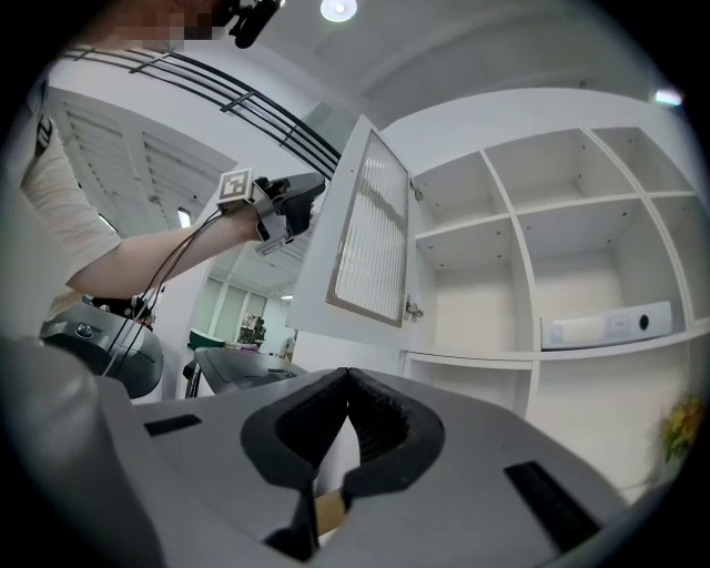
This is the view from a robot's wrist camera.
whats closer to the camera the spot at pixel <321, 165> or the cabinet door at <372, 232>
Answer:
the cabinet door at <372, 232>
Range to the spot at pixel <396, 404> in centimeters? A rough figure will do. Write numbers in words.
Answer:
seven centimetres
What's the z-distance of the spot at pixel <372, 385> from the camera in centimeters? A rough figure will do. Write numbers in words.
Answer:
nine centimetres
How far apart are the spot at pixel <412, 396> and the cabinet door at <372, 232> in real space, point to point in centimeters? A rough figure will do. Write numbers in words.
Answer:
thirty-one centimetres
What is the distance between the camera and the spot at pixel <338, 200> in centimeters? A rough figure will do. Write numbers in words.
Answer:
twenty-eight centimetres
